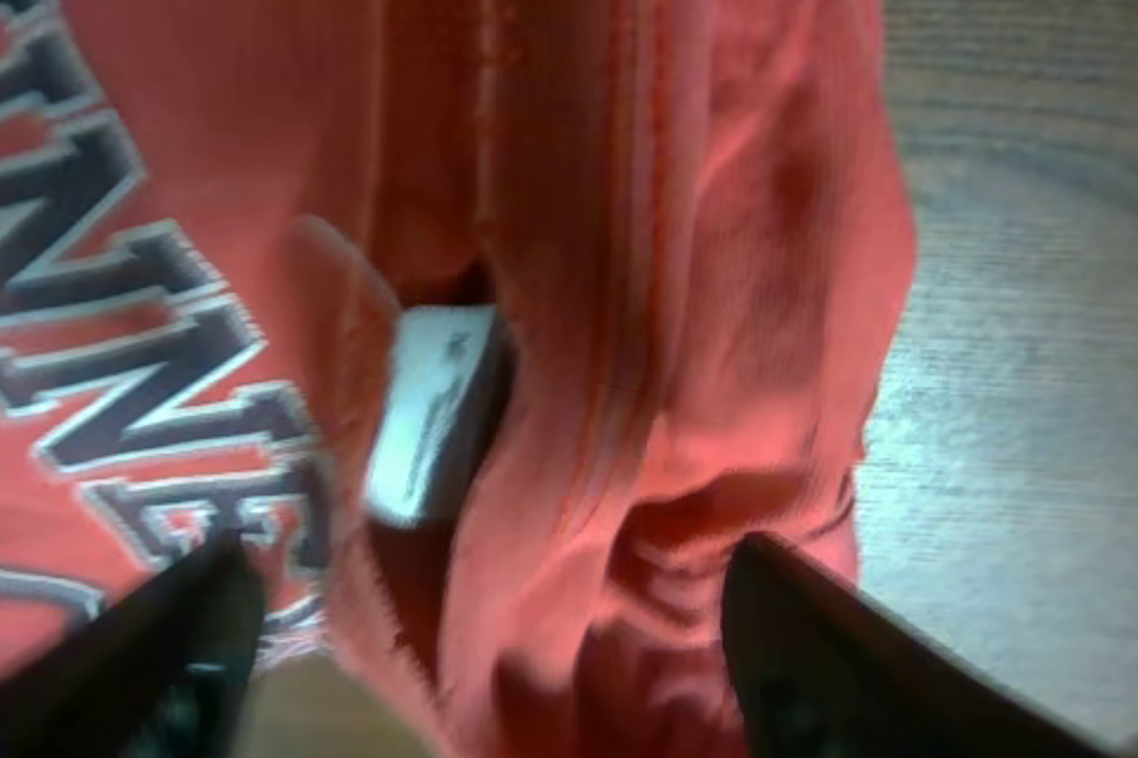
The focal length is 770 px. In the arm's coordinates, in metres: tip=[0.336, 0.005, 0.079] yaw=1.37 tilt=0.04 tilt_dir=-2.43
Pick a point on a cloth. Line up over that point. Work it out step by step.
Cloth: pixel (142, 152)
Spot straight below the gripper: (502, 344)
Gap right in the image ≈ -0.042 m
Gap up in the image ≈ 0.056 m
Image right, in the arm's axes = (cos(yaw), sin(yaw)) = (cos(1.37), sin(1.37)) = (0.199, 0.980)
Image up, in the arm's axes = (-sin(yaw), cos(yaw)) = (-0.980, 0.199)
Move = gap right * image right + gap up * image up = -0.042 * (0.199, 0.980) + 0.056 * (-0.980, 0.199) = (-0.063, -0.030) m
New position = tip + move = (0.336, 0.005) + (-0.063, -0.030) = (0.273, -0.025) m
Length of the move = sqrt((-0.063)^2 + (-0.030)^2) = 0.070 m
Lined up before the move (within 0.02 m)? 0.070 >= 0.02, so no
